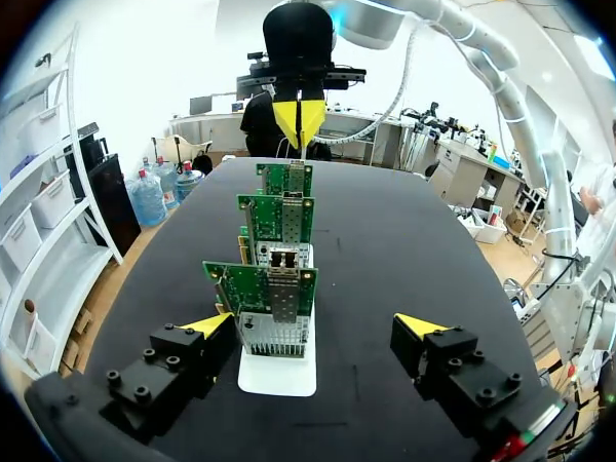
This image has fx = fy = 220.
The stand located at (277,375) has a depth from the camera of 184 millimetres.
Of the surface at (411,154) and the metal network port located at (283,293), the more distant from the viewpoint is the surface at (411,154).
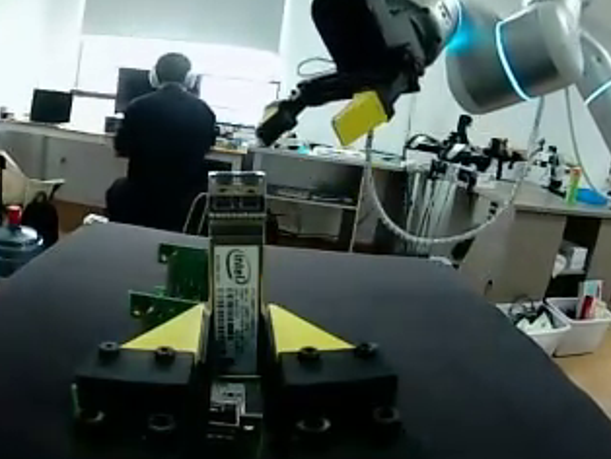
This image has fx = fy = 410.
The optical module located at (236,261) has a depth from the camera of 118 millimetres.
Of the surface at (452,30) and the surface at (436,288), the more distant from the viewpoint is the surface at (436,288).
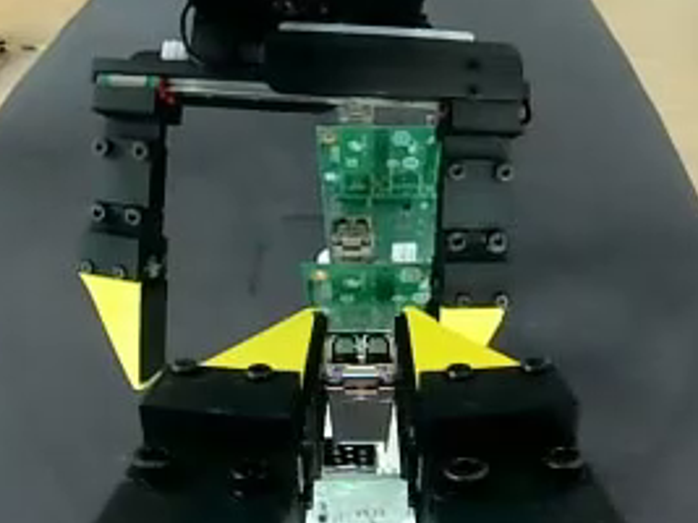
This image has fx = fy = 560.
The surface at (550,30) has a depth from the camera of 545 millimetres.
Of the surface at (623,474) and the surface at (620,302), the more distant from the viewpoint is the surface at (620,302).
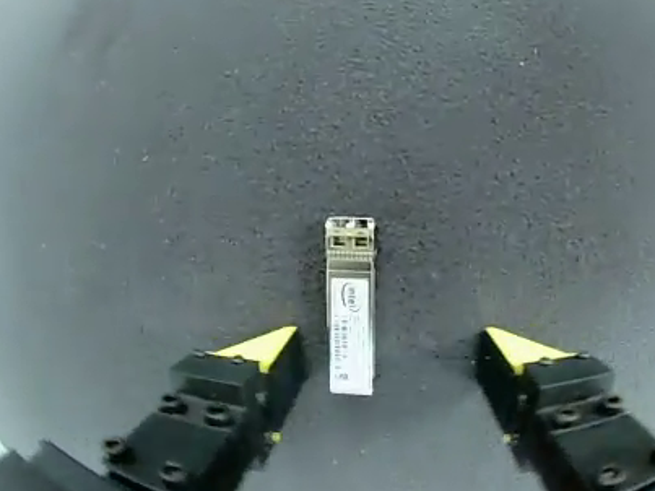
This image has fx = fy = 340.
The surface at (270,278) has a depth from the camera of 106 millimetres.
